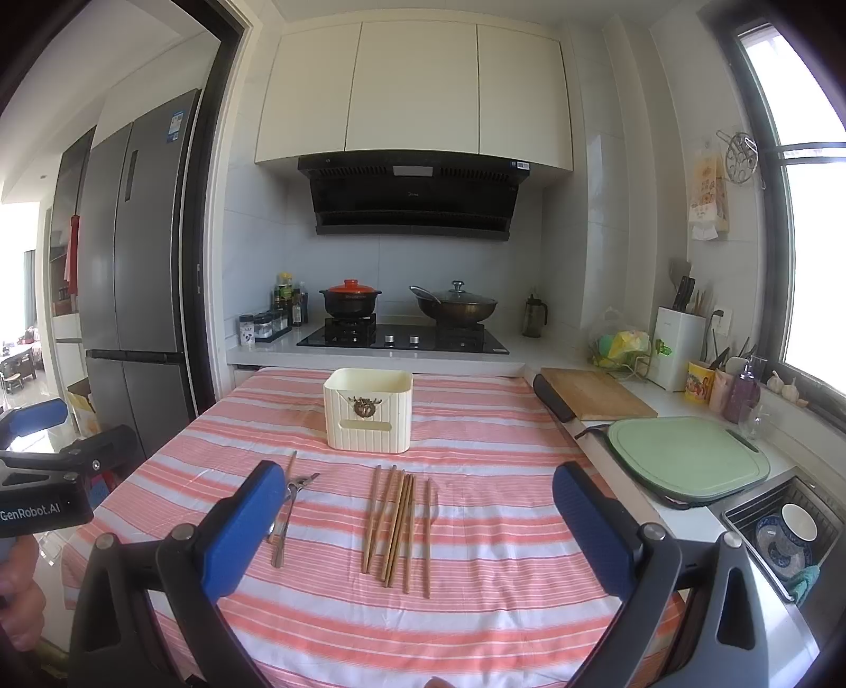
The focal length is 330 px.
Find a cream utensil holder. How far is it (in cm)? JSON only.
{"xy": [368, 405], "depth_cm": 57.4}
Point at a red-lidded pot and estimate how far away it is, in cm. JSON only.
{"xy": [350, 299], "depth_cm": 121.8}
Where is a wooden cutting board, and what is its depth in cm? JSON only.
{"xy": [591, 395], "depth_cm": 70.9}
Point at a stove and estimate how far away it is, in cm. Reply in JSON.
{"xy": [345, 333], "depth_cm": 124.3}
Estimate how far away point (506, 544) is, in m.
0.384
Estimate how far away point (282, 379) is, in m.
0.931
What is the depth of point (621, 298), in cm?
103.6
